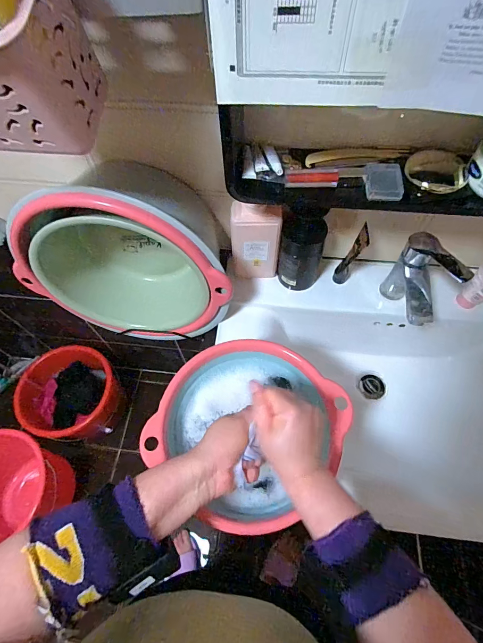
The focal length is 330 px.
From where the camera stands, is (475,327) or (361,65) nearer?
(361,65)

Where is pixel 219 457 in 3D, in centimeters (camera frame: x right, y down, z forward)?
(-2.4, 14.6, 35.7)

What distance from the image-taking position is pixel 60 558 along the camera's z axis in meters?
0.28

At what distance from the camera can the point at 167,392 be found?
0.51 m

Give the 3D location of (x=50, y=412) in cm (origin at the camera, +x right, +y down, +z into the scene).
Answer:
(-75.3, 35.9, 131.3)

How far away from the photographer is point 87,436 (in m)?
1.24

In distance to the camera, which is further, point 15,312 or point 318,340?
point 15,312

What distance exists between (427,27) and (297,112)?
26.4 cm

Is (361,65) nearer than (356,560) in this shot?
Yes

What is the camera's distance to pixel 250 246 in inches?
24.64

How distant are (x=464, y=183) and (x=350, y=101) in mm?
223

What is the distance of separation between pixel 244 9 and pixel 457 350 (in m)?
0.71

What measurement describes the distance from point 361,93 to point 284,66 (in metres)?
0.07

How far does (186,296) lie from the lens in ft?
2.50

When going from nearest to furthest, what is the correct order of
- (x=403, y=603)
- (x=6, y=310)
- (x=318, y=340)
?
(x=403, y=603)
(x=318, y=340)
(x=6, y=310)

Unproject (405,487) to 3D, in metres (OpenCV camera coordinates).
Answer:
(0.355, 0.360, 0.722)

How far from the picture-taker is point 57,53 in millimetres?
265

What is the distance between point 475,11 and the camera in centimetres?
25.0

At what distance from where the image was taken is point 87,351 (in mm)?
1401

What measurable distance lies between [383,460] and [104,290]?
0.72 m

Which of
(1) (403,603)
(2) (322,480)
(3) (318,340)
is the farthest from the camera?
(3) (318,340)

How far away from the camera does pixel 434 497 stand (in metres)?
0.70

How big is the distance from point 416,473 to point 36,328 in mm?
1599
